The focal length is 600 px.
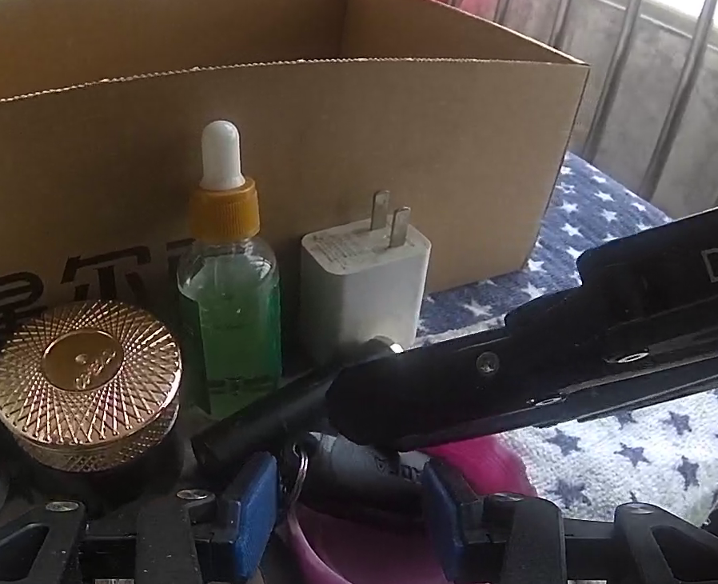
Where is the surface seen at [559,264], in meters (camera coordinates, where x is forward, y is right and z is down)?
(0.305, 0.105, -0.015)

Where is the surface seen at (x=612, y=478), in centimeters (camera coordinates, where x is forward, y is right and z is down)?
(18.7, 8.8, 6.3)

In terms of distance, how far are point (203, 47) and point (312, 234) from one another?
20.7cm

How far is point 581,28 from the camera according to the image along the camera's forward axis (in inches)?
39.99

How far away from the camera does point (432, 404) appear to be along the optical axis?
0.402 ft

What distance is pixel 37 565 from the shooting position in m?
0.070

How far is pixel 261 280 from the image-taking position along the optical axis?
0.570 feet

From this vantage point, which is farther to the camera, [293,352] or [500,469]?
[293,352]

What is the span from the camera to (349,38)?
1.236 ft

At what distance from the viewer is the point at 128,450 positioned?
0.465 ft

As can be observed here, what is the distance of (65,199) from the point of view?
0.151 meters

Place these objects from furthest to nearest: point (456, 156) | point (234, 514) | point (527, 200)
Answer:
point (527, 200), point (456, 156), point (234, 514)

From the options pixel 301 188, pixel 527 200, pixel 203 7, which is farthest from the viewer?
pixel 203 7

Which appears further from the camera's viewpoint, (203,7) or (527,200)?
(203,7)

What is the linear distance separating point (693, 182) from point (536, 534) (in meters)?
1.044

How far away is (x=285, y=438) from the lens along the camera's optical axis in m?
0.165

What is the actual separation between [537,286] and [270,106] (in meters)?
0.169

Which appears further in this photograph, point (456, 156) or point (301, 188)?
point (456, 156)

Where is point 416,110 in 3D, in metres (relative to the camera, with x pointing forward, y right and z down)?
(0.196, 0.019, -0.061)

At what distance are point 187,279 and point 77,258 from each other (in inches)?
1.36

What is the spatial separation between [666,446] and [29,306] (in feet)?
0.753

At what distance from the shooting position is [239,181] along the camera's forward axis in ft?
0.532

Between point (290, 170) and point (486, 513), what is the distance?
124 millimetres
